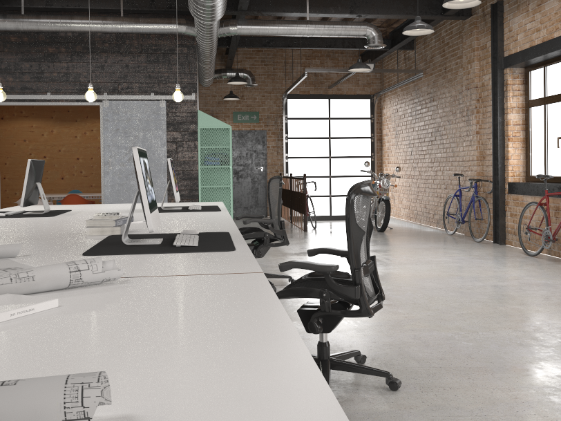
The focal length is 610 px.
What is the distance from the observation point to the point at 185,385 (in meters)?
1.08

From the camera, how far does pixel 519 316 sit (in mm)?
4689

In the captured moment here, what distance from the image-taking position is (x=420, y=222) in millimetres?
12464

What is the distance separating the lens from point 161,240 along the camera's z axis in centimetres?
316

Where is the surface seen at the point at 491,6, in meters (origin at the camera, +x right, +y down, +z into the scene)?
(3.13, -3.02, 8.87)

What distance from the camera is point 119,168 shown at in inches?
371

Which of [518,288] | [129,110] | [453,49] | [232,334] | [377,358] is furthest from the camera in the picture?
[453,49]

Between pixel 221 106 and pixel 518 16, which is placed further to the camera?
pixel 221 106

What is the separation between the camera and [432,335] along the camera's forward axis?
13.8 feet

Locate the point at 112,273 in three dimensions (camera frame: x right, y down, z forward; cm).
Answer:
(-55, 20, 203)

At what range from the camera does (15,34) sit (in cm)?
912

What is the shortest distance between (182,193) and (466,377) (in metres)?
6.82

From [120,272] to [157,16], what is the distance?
8.09 metres

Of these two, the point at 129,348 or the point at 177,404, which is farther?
the point at 129,348

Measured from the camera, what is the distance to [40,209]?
632 cm

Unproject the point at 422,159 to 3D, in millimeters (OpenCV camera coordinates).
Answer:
(2852, -1028, 12207)

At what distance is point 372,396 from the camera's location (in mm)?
3113

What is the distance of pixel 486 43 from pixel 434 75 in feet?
7.08

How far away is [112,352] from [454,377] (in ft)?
8.31

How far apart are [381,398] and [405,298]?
7.75 feet

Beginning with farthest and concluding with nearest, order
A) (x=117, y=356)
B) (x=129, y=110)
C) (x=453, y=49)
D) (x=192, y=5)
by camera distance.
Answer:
(x=453, y=49)
(x=129, y=110)
(x=192, y=5)
(x=117, y=356)

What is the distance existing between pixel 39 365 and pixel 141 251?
5.26 ft

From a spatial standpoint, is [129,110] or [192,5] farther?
[129,110]
